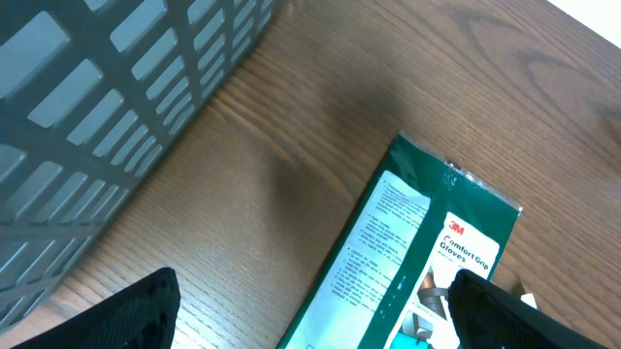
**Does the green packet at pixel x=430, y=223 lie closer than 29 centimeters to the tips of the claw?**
Yes

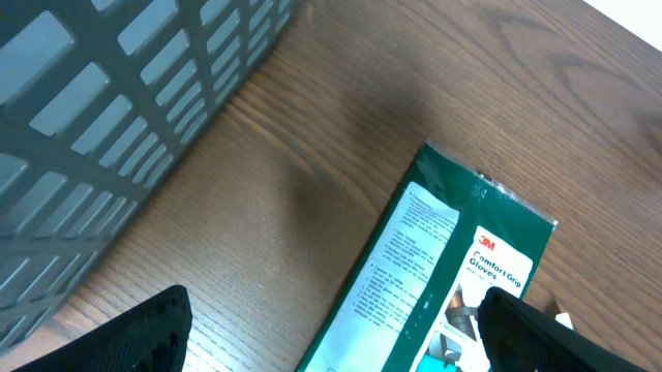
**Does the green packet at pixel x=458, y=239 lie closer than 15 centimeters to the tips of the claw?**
No

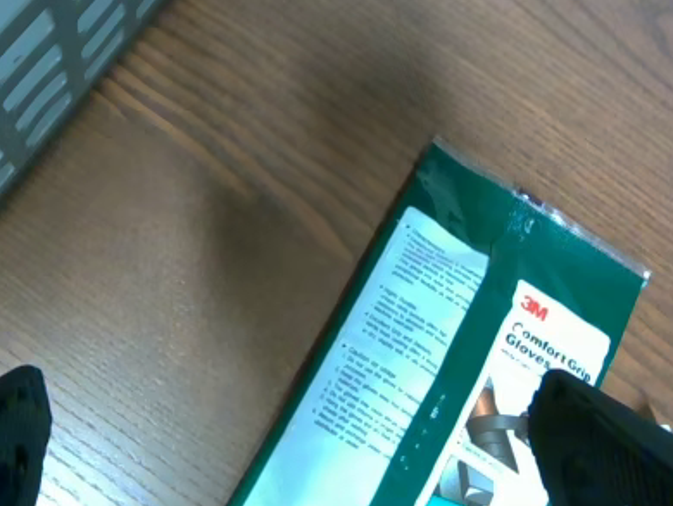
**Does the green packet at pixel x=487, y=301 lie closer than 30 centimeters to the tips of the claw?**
Yes

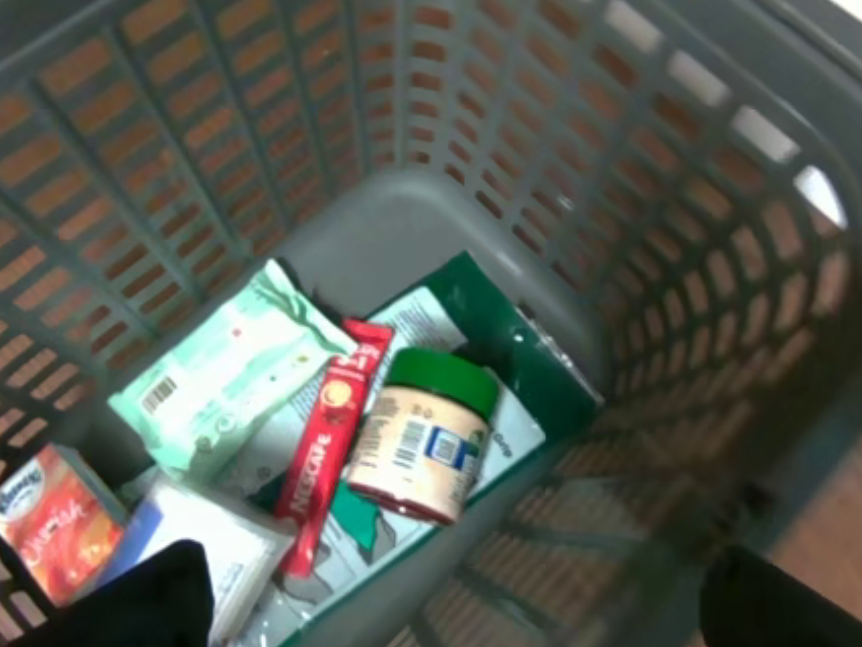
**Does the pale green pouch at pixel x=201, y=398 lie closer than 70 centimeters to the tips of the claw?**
Yes

